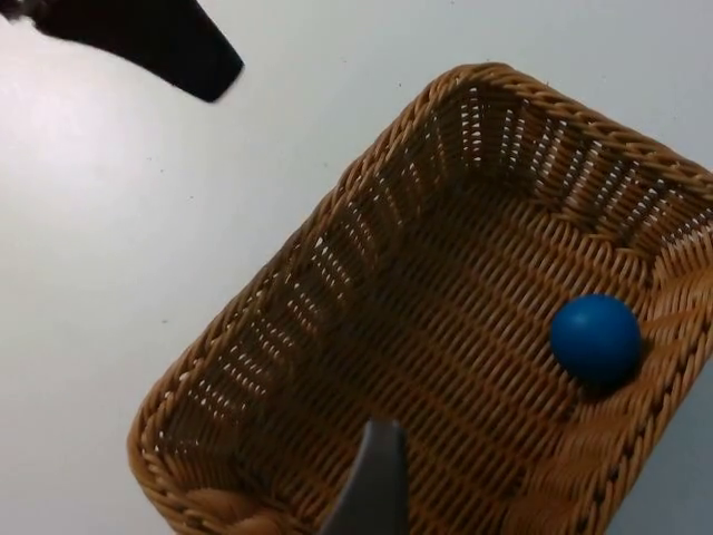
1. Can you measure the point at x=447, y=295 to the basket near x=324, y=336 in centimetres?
7.5 cm
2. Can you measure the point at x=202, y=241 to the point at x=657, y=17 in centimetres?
35.4 cm
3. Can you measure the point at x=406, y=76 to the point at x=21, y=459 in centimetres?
34.3 cm
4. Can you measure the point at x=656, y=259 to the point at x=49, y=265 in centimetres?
36.7 cm
